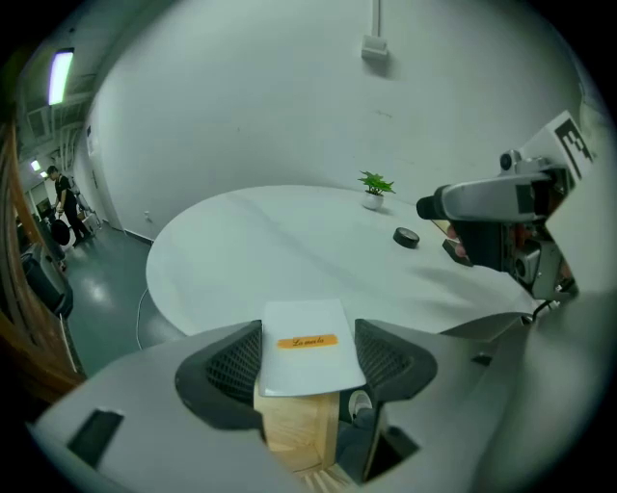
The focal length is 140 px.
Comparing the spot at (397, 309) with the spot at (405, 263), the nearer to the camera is the spot at (397, 309).
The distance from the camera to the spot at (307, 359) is 8.2 cm.
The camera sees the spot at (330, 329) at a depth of 10.1 cm.
